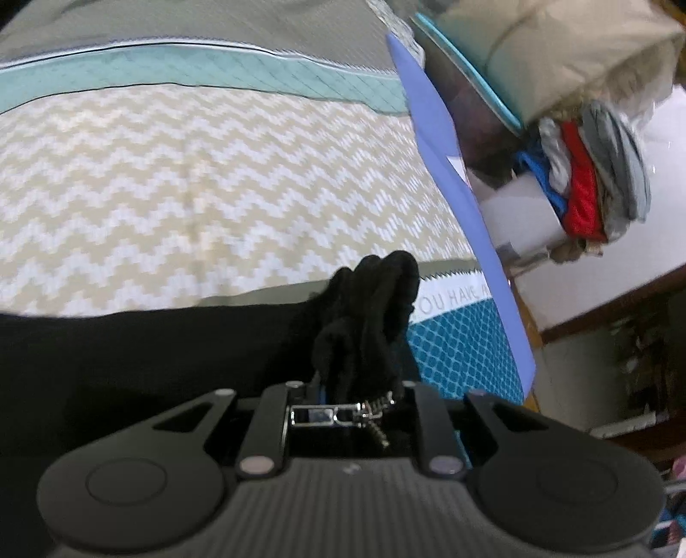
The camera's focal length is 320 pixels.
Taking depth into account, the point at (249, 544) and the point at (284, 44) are 51.3 cm apart.
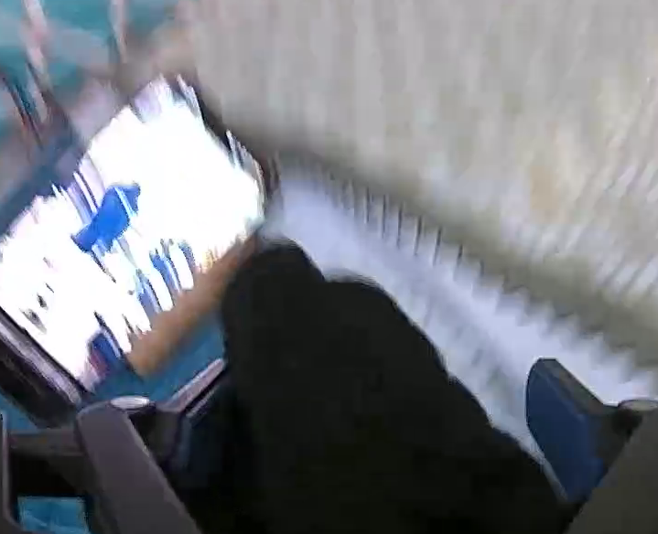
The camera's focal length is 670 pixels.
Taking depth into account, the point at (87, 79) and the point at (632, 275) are 45.9 cm apart.
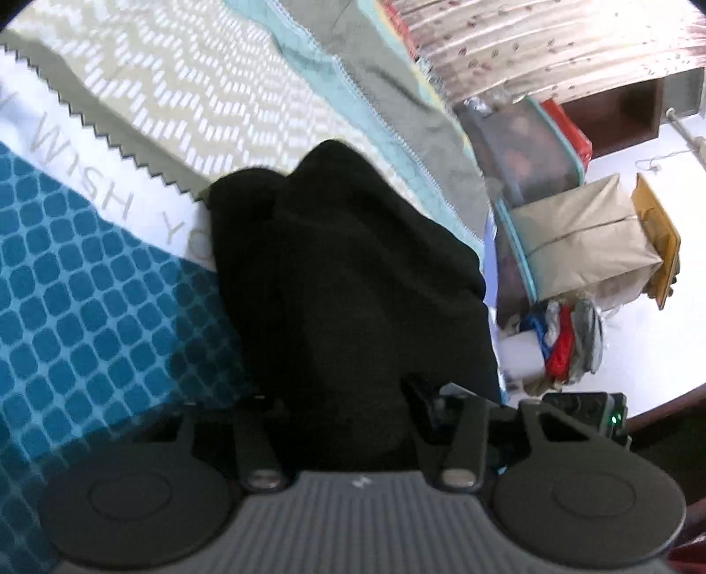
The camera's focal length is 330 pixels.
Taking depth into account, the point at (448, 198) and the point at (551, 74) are 105.8 cm apart.
